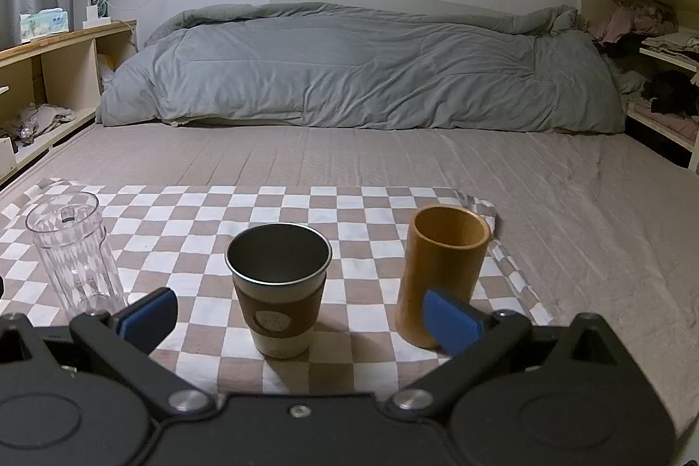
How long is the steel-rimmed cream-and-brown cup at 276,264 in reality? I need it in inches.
4.5 inches.
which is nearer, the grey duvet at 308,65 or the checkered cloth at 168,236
The checkered cloth.
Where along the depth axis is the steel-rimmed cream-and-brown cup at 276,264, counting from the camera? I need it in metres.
0.333 metres.
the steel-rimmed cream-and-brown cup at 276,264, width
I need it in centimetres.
7.0 centimetres.
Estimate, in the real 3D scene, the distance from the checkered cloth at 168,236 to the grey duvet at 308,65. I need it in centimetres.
81.1 centimetres.
